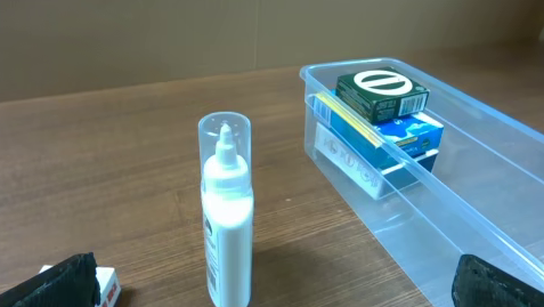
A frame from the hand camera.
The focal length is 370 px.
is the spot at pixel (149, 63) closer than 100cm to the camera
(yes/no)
Yes
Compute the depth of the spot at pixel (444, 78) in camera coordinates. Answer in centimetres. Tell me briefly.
Estimated at 64.4cm.
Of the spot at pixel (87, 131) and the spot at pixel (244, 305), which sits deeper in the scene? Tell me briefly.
I'd go with the spot at pixel (87, 131).
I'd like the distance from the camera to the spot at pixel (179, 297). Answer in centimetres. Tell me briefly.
I'd say 27.2cm.
